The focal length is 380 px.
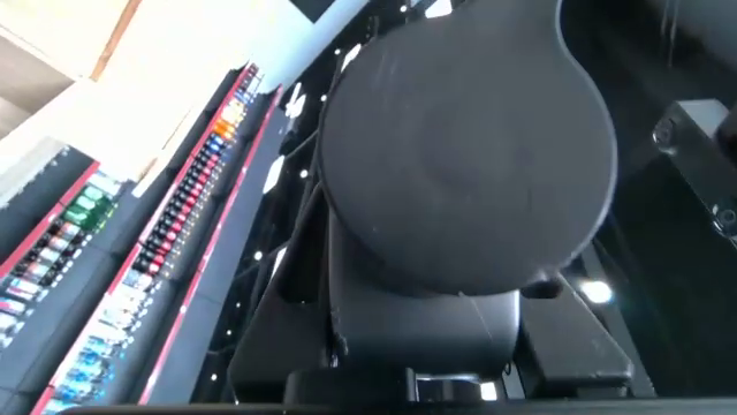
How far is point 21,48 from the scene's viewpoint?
2.165 feet

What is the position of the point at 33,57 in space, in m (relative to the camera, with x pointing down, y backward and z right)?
(-0.262, -0.670, -0.591)

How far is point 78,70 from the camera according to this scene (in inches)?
27.33

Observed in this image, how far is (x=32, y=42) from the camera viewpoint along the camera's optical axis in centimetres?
66.3

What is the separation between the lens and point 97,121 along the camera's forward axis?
0.783 meters

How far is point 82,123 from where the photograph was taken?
0.790 m

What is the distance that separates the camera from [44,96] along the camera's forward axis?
719 millimetres

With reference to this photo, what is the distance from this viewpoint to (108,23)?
632mm

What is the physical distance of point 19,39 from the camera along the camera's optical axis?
65.5cm

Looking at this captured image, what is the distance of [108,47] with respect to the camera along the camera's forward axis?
0.664m
